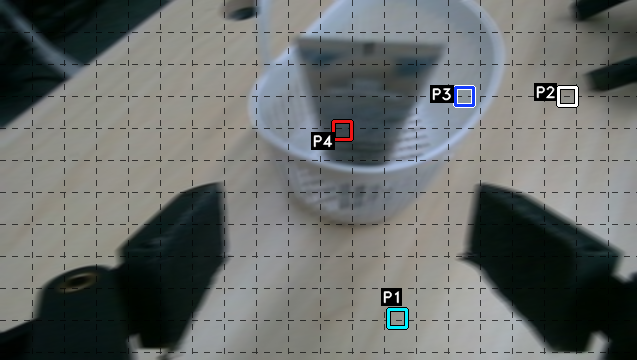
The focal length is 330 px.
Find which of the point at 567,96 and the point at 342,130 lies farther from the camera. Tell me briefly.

Looks like the point at 567,96.

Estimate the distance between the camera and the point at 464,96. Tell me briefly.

The point at 464,96 sits about 232 millimetres away.

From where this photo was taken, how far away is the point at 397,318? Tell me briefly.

Roughly 219 millimetres.

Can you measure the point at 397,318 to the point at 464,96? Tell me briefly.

The distance is about 162 millimetres.

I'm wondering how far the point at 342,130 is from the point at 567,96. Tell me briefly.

Best guess: 248 millimetres.

